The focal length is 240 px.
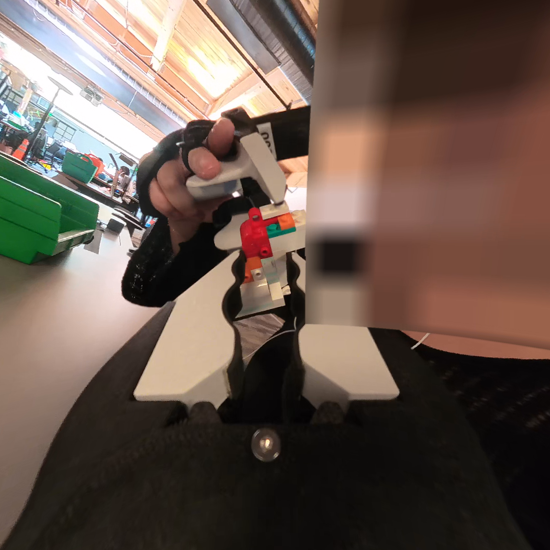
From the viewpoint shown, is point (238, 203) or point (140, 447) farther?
point (238, 203)

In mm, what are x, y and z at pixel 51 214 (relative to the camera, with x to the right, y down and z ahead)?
(-314, -85, 333)

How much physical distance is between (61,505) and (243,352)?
0.652 m

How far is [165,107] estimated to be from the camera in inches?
195.57

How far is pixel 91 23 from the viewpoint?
4227 millimetres

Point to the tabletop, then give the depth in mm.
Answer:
[41,317], 263 mm

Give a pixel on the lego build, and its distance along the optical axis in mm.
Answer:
(261, 270), 147 mm

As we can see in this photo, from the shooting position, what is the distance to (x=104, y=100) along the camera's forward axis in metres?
4.938

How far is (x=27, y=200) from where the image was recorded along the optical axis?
1.050 ft

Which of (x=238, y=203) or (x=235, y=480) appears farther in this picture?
(x=238, y=203)

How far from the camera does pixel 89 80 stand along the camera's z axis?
477.3cm

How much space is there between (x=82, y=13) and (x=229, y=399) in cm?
677.5

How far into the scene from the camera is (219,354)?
7.3 centimetres

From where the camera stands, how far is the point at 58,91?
4325 mm

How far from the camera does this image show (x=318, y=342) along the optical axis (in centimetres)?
7.8

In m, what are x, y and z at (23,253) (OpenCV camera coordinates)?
(-0.362, -0.030, 0.341)

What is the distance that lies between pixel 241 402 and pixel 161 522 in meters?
0.283

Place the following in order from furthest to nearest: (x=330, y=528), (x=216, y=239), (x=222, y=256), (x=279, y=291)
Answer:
(x=222, y=256) > (x=216, y=239) > (x=279, y=291) > (x=330, y=528)
